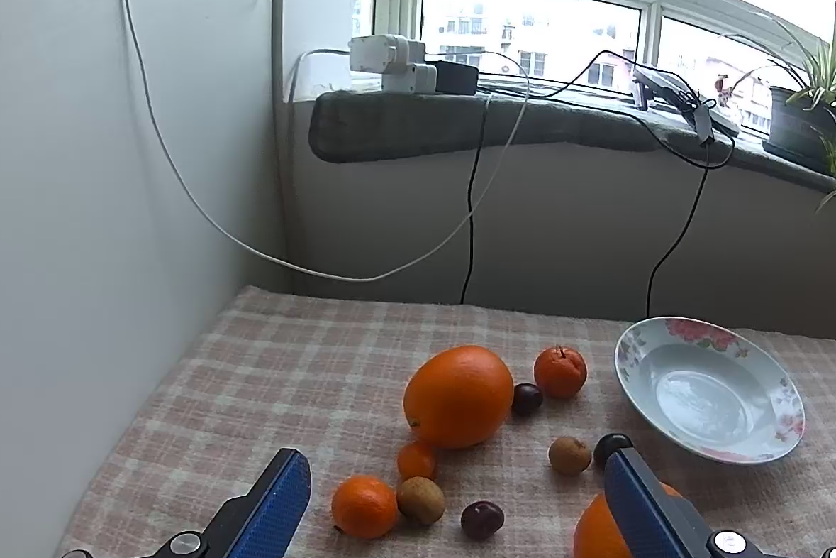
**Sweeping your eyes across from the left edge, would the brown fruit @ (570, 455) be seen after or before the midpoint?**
After

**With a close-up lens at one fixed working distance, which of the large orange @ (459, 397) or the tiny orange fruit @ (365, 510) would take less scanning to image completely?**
The tiny orange fruit

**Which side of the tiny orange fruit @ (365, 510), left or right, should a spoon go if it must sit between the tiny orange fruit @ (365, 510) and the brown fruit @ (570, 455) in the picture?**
Right

